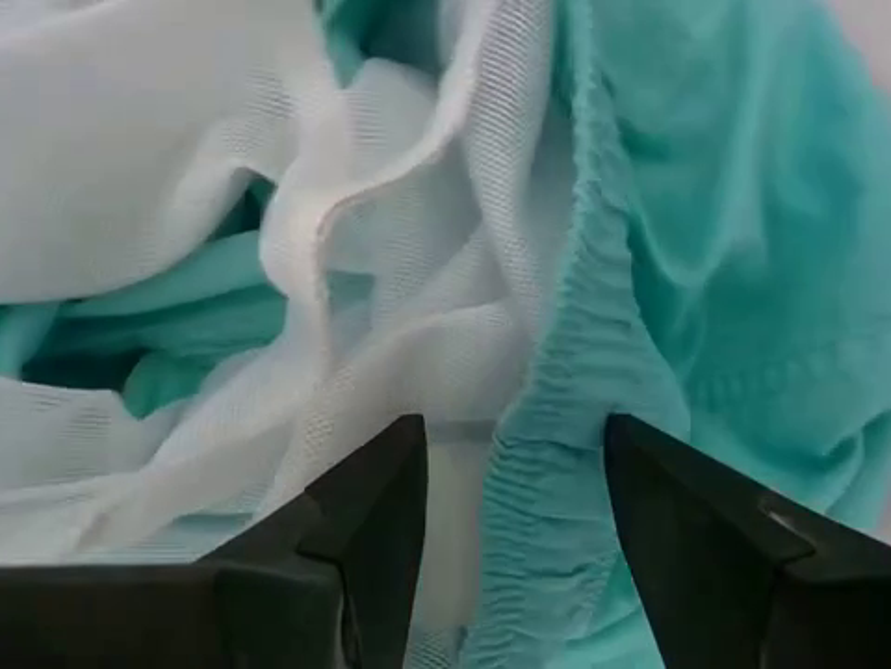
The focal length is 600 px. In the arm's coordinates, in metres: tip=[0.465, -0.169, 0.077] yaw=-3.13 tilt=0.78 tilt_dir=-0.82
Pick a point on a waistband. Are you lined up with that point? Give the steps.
Waistband: pixel (561, 402)
Spot straight below the gripper: (513, 446)
Gap right in the image ~ 0.010 m
Gap up in the image ~ 0.007 m
Image right, in the arm's axes = (cos(yaw), sin(yaw)) = (cos(-3.13), sin(-3.13)) = (-1.000, -0.012)
Image up, in the arm's axes = (-sin(yaw), cos(yaw)) = (0.012, -1.000)
Move = gap right * image right + gap up * image up = 0.010 * (-1.000, -0.012) + 0.007 * (0.012, -1.000) = (-0.010, -0.007) m
New position = tip + move = (0.465, -0.169) + (-0.010, -0.007) = (0.455, -0.176) m
Distance to move = sqrt((-0.010)**2 + (-0.007)**2) = 0.012 m
Lined up (within 0.02 m)? 0.012 < 0.02, so yes
